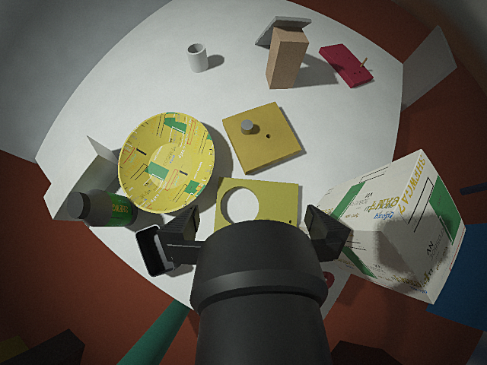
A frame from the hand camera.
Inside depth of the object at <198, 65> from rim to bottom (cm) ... 4.6
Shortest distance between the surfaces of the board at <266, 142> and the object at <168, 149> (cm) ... 3.2
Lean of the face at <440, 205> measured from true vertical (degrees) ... 90
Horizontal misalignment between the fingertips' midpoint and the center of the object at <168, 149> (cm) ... 14.0
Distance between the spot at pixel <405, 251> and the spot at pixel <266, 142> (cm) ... 22.5
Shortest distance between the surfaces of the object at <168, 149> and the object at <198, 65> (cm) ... 11.2
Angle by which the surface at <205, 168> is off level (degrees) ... 45
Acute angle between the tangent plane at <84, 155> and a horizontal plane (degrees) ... 0
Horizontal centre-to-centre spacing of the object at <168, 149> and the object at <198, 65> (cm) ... 20.4
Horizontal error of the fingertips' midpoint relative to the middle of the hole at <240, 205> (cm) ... 1.7
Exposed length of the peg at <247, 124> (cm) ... 1.6
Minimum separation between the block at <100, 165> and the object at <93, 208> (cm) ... 3.4
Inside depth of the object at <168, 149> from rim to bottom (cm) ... 3.2
